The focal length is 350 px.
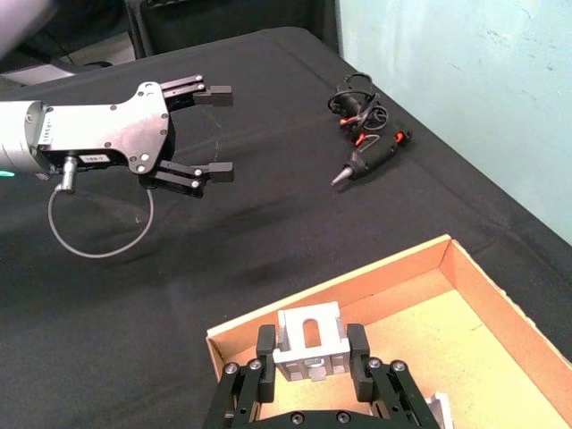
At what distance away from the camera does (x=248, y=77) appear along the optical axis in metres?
0.559

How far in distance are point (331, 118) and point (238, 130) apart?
0.125m

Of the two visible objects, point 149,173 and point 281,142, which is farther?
point 281,142

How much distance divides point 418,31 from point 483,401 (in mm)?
792

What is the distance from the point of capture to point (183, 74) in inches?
22.80

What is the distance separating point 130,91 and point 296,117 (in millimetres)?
279

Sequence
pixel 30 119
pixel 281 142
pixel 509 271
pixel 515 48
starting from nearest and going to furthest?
pixel 30 119
pixel 509 271
pixel 281 142
pixel 515 48

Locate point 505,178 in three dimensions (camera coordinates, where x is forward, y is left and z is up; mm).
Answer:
(696, -439, 74)

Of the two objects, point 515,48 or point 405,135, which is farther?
point 515,48

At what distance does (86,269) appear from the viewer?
33.1 centimetres

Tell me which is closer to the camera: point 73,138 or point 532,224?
point 73,138

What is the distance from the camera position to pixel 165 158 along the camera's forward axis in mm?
282

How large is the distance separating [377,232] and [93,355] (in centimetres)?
26.7

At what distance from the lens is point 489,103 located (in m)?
0.673

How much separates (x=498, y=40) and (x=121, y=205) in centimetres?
66.8

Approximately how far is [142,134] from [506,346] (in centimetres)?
31.8

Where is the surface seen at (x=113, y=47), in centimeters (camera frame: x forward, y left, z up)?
(198.6, 98.1, 95.4)

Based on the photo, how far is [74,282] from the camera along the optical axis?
1.055 ft

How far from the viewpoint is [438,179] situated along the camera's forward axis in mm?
382

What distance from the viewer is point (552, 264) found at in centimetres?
30.3

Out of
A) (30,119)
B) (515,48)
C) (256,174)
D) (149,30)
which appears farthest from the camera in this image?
(149,30)

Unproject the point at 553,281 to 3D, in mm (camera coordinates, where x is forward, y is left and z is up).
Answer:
(293, -226, -55)

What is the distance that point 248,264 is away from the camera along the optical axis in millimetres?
324
